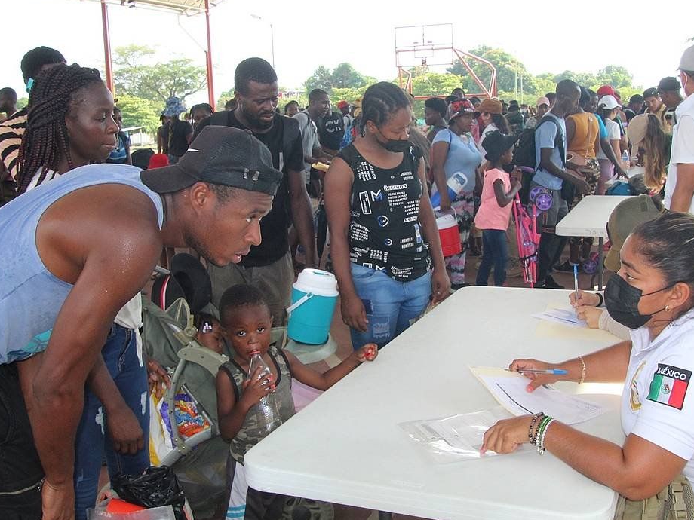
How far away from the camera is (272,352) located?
8.05 ft

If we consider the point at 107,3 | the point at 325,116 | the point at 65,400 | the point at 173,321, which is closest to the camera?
the point at 65,400

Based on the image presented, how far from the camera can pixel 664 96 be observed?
6191 mm

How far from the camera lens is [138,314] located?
7.10ft

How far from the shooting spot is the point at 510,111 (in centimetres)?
1095

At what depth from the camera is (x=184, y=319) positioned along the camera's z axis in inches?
117

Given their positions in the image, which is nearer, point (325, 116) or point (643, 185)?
point (643, 185)

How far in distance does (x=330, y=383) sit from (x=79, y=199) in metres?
1.29

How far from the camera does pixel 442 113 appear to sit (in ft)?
23.0

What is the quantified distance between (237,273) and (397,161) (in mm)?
974

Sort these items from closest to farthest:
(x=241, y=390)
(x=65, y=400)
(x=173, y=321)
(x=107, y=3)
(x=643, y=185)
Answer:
(x=65, y=400), (x=241, y=390), (x=173, y=321), (x=643, y=185), (x=107, y=3)

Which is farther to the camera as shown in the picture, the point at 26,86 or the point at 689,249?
the point at 26,86

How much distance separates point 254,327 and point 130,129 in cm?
977

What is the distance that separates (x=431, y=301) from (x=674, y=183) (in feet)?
5.13

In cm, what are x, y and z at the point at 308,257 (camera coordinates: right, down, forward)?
(-20, -1, 356)

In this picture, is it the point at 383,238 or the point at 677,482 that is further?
the point at 383,238

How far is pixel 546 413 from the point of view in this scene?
5.71 feet

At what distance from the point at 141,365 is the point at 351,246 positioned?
1.08m

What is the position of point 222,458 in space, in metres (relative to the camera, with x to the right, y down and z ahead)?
(-0.51, 0.81, 2.88)

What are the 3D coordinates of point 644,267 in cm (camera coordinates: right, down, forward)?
(70, 2, 165)

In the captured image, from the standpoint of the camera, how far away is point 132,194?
1.35 meters

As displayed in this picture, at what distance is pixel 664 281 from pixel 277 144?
2.13 meters

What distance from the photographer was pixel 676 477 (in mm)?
1483
